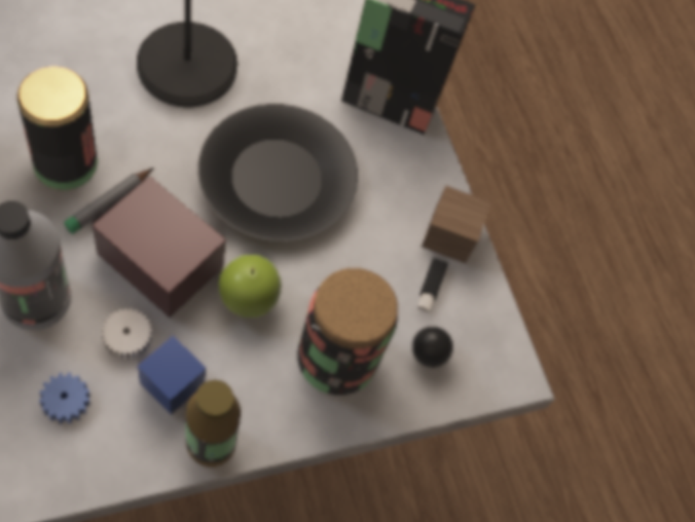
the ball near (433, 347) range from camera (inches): 37.3
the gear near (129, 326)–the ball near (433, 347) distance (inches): 11.2
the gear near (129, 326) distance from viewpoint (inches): 36.9
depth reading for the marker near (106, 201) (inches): 39.1
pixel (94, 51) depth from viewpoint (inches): 43.0
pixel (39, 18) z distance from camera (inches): 43.4
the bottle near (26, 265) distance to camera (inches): 32.9
